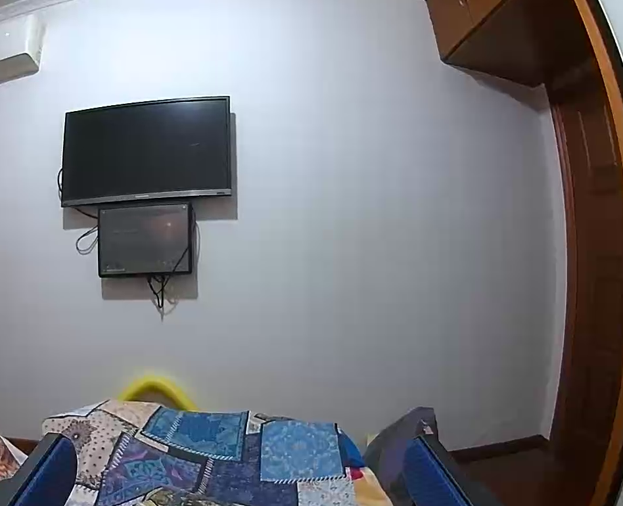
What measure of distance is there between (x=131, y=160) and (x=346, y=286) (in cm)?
102.6

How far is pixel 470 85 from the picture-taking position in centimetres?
189.2

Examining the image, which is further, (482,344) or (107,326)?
(482,344)

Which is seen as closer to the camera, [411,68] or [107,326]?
[107,326]

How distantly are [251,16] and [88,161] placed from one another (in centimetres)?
102.4

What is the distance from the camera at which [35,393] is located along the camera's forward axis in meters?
1.433

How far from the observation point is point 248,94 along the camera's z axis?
5.518 feet

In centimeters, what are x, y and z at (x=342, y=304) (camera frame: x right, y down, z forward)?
(12.9, 21.2, 169.7)

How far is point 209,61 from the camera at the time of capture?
5.455ft

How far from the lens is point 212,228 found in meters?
1.622

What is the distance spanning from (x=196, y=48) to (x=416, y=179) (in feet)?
3.757

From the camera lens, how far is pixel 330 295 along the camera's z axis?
5.542ft

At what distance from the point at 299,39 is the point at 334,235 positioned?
3.125 ft

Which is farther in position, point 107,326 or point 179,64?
point 179,64

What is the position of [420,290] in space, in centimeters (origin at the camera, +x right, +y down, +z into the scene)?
(48.9, 15.3, 176.4)

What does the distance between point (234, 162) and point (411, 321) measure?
101.1cm

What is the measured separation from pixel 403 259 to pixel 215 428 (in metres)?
1.112

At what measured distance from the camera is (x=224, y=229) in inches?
64.14

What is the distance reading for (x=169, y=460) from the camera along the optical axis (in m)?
0.771

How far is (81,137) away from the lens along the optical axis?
147.5 centimetres

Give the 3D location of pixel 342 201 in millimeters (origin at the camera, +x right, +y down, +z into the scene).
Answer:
(132, -220, 1721)
